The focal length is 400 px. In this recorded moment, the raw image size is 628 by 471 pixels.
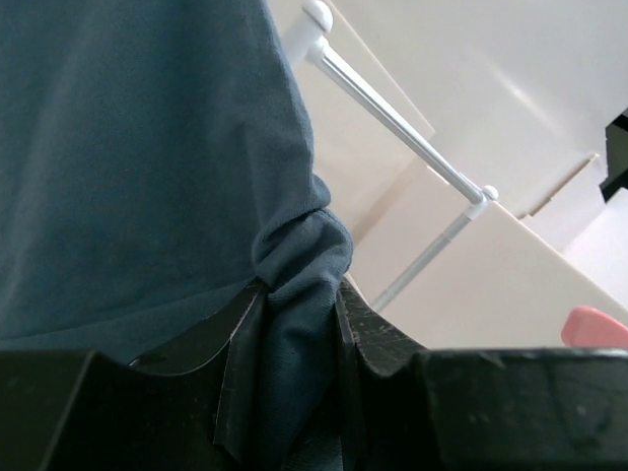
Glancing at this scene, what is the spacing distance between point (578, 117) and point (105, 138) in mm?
1400

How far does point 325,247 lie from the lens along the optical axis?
0.432 feet

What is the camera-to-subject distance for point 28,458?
0.029 metres

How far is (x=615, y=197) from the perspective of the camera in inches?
67.82

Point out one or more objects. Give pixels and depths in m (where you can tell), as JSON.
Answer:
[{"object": "t-shirt", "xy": [141, 142], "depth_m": 0.160}, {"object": "white rack", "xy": [395, 112]}]

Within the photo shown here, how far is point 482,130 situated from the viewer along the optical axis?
100.8cm

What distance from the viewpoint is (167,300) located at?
167 mm

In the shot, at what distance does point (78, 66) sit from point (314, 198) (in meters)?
0.113

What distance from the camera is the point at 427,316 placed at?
86.5cm

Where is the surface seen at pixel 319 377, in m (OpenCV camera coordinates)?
(0.002, 0.042, 0.117)

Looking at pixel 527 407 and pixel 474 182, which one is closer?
pixel 527 407

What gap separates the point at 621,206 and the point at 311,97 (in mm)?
1670

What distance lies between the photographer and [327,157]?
0.818 metres

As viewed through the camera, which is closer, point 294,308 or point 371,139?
point 294,308

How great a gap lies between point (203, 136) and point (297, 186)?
0.050 meters

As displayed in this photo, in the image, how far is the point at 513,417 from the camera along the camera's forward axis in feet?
0.098

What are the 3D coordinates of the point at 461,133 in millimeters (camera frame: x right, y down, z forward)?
(363, -251, 975)

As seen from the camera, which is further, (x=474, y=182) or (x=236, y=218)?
(x=474, y=182)
